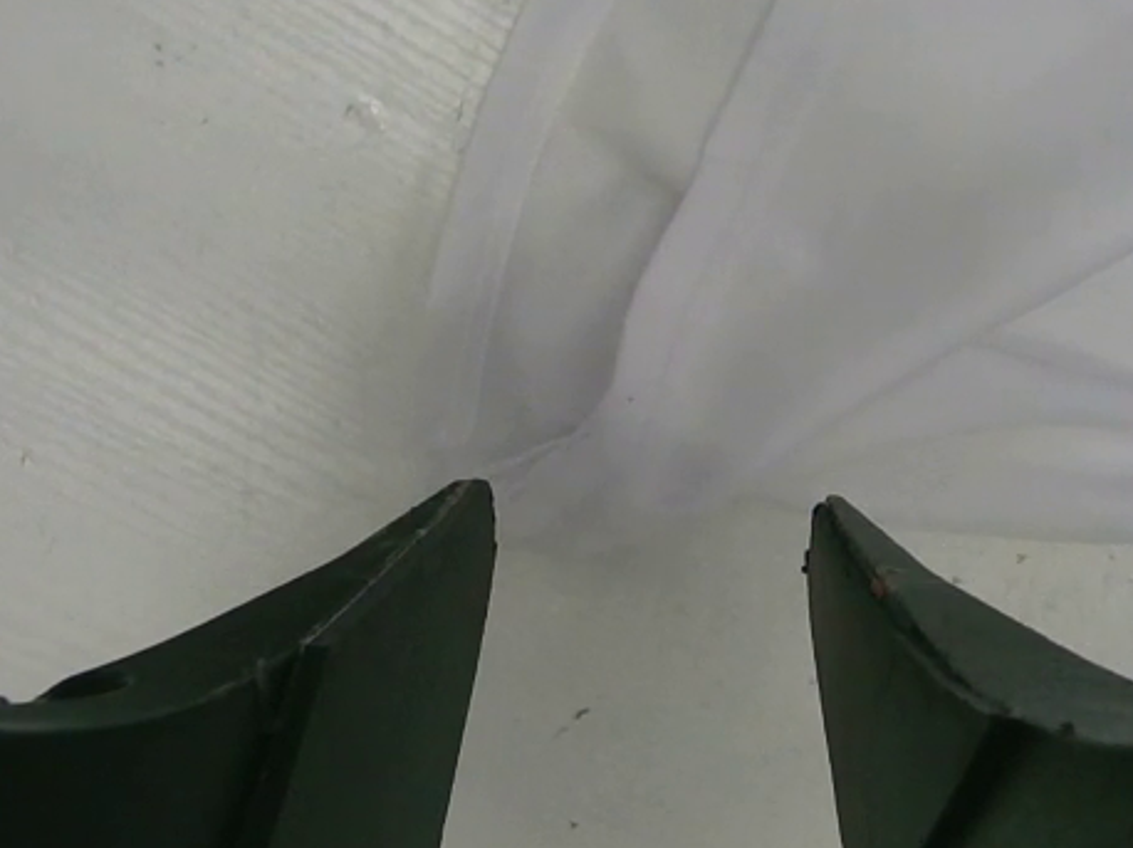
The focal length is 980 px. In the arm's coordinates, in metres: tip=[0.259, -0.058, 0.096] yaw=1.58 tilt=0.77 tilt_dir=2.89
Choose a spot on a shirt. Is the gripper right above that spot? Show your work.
Shirt: at (637, 414)
Going straight down, the gripper lands at: (578, 419)
Offset right in the picture ≈ 0.014 m
Offset up in the picture ≈ 0.001 m
Picture right, in the arm's axes = (cos(yaw), sin(yaw)) = (cos(1.58), sin(1.58)) = (-0.009, 1.000)
Picture up, in the arm's axes = (-sin(yaw), cos(yaw)) = (-1.000, -0.009)
Move = offset right × picture right + offset up × picture up = 0.014 × (-0.009, 1.000) + 0.001 × (-1.000, -0.009) = (-0.001, 0.014) m
Target = tip + move = (0.259, -0.058) + (-0.001, 0.014) = (0.258, -0.044) m
Distance to move = √((-0.001)² + 0.014²) = 0.014 m
Lined up (within 0.02 m)? 0.014 < 0.02, so yes
